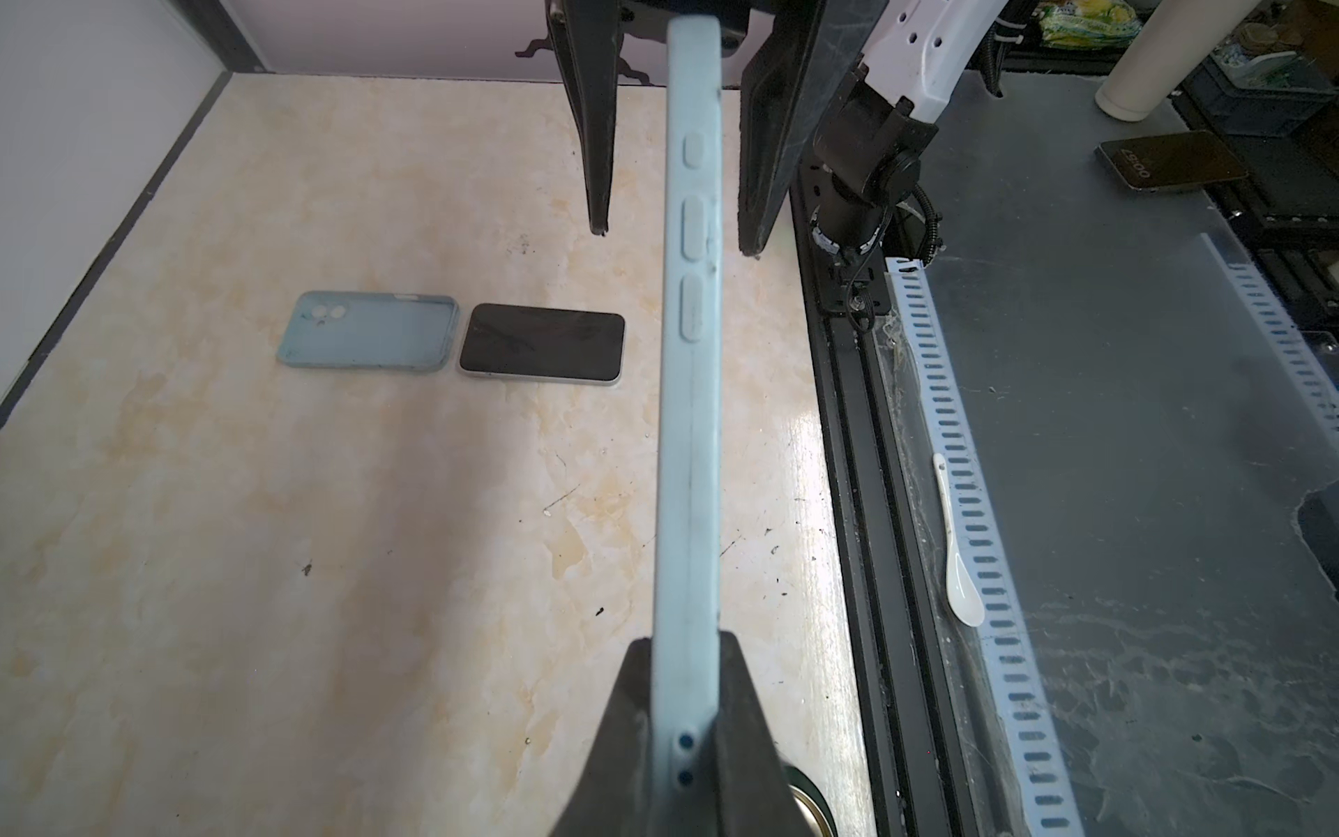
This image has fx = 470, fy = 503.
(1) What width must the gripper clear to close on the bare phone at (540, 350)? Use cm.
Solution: Probably around 6.7 centimeters.
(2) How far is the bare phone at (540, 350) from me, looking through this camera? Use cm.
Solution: Around 43.4 centimeters.
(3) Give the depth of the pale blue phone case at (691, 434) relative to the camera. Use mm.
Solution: Estimated at 77 millimeters.
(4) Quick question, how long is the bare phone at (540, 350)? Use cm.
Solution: That's around 14.7 centimeters.
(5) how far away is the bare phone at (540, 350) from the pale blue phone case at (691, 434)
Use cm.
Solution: 38.2 centimeters
